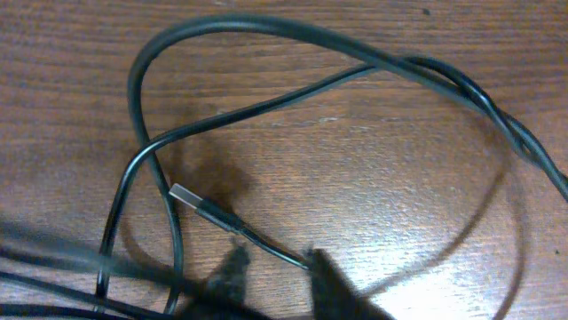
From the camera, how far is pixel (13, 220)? It's roughly 11.7 cm from the lens.
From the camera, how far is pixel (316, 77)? It's roughly 12.9 cm from the lens.
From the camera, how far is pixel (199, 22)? It's roughly 12.1 cm from the lens.
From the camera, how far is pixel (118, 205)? It's roughly 12.2 cm from the lens.
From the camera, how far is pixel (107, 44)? It's roughly 11.8 cm from the lens.
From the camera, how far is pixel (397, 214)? It's roughly 13.8 cm from the lens.
